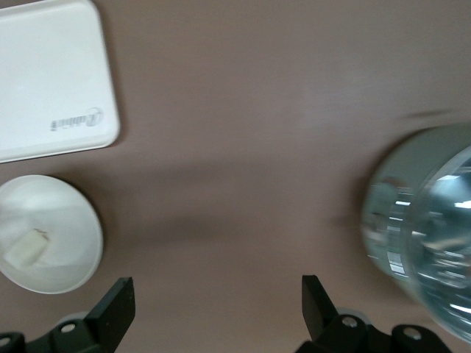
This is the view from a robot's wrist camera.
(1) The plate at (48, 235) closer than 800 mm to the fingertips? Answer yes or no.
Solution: yes
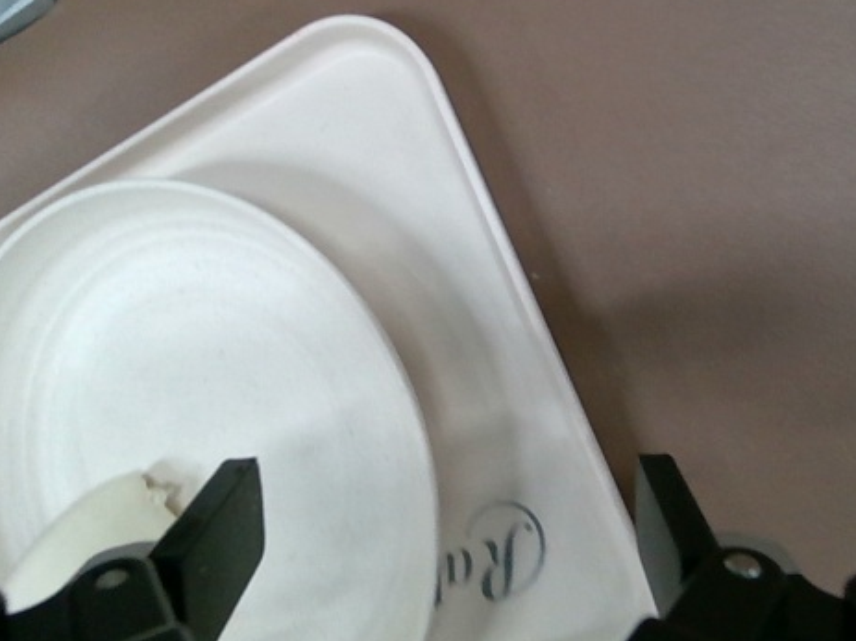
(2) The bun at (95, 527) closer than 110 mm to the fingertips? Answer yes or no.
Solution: no
